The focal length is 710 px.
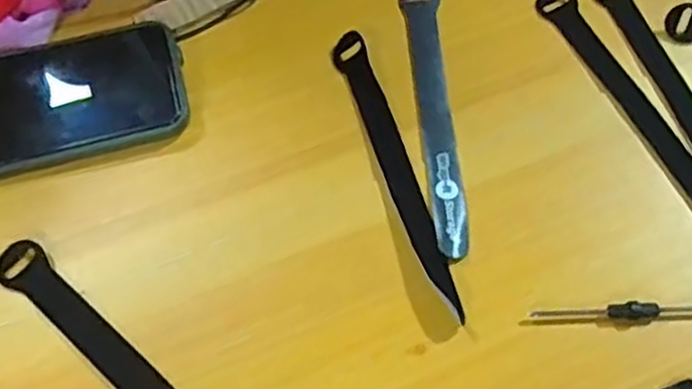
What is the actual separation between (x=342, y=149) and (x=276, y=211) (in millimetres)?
54

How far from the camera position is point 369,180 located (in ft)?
1.367

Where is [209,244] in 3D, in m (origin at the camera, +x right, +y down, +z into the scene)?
(-0.076, 0.028, 0.408)

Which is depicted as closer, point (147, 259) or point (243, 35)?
point (147, 259)

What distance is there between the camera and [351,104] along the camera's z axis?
44.0 centimetres

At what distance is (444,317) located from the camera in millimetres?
377

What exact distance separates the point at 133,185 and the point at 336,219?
12.0 centimetres

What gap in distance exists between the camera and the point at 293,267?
0.401 meters

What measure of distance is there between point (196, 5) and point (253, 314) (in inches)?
8.39

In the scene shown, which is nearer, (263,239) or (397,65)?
(263,239)

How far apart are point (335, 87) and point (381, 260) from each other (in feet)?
0.390

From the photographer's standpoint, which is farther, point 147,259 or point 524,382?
point 147,259

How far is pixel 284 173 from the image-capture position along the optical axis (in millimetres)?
428

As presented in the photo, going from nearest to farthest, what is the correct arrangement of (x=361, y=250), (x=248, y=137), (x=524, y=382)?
1. (x=524, y=382)
2. (x=361, y=250)
3. (x=248, y=137)

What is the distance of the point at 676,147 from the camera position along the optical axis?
0.415 m

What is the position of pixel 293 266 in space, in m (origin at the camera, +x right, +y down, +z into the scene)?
(-0.029, 0.040, 0.401)

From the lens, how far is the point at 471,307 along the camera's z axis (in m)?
0.379

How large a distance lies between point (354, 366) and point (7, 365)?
0.175 metres

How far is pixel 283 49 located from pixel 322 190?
10.5 centimetres

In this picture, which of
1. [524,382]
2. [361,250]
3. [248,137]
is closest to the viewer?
[524,382]

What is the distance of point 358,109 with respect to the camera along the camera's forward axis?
43.8 centimetres

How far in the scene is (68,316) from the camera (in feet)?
1.286

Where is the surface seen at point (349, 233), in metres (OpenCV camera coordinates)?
(0.002, 0.022, 0.406)
